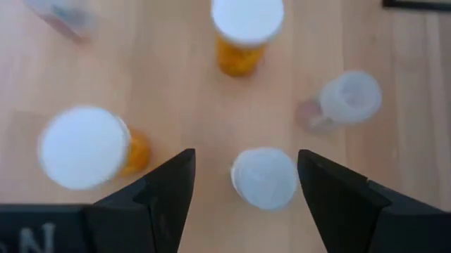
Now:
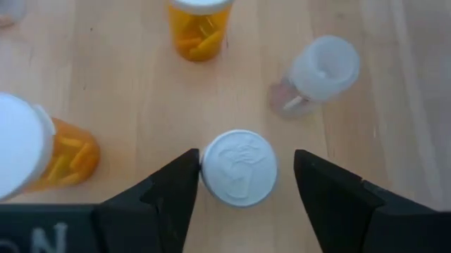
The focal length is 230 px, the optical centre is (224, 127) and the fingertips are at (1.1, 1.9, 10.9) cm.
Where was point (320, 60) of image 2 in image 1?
[346, 93]
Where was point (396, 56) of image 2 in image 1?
[424, 80]
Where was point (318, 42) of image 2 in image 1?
[345, 77]
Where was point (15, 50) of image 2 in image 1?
[88, 63]
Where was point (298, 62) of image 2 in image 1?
[326, 91]
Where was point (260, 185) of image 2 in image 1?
[282, 192]
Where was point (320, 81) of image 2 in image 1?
[345, 110]
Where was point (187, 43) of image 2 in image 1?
[229, 63]
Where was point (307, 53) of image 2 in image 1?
[334, 86]
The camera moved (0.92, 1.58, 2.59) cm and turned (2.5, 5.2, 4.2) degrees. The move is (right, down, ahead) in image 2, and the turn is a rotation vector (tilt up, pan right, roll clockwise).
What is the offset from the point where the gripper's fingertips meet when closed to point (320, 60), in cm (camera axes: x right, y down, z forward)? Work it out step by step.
Match in image 1: (346, 93)
Lens distortion: small
Corrected for the turn = (346, 93) rotated by (-2.5, -5.2, -4.2) degrees = (318, 97)
Shift in y = 97 − 60 = 37 px
Pixels from centre = 97 − 127 = -30 px
Depth = (focal length × move down − pixels from centre × move ahead) ÷ shift = (230 × 1.58 − (-30) × 2.59) ÷ 37 = (363.4 − (-77.7)) ÷ 37 = 441.1 ÷ 37 = 11.9 cm
Right of the camera = (x − centre x) × depth ÷ focal length = (320 − 224) × 11.9 ÷ 230 = 5.0 cm
Down from the camera = (y − centre y) × depth ÷ focal length = (60 − 127) × 11.9 ÷ 230 = -3.5 cm
From the fingertips = (right, down, depth) − fingertips = (5.0, -3.5, 11.9) − (1.1, 1.9, 10.9) = (3.9, -5.4, 1.0) cm
If I closed now, would that point be between the fingertips? no
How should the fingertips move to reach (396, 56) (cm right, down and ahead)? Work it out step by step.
Match in image 1: (424, 80)
Lens distortion: small
Corrected for the turn = (424, 80) rotated by (-2.5, -5.2, -4.2) degrees = (385, 81)
Shift in y = 81 − 56 = 25 px
Pixels from centre = 81 − 127 = -46 px
Depth = (focal length × move down − pixels from centre × move ahead) ÷ shift = (230 × 1.58 − (-46) × 2.59) ÷ 25 = (363.4 − (-119.14)) ÷ 25 = 482.54 ÷ 25 = 19.3 cm
Right of the camera ≈ 14.7 cm
Down from the camera ≈ -6.0 cm
From the fingertips = (right, down, depth) − fingertips = (14.7, -6.0, 19.3) − (1.1, 1.9, 10.9) = (13.6, -7.9, 8.4) cm
If I closed now, would that point be between the fingertips? no
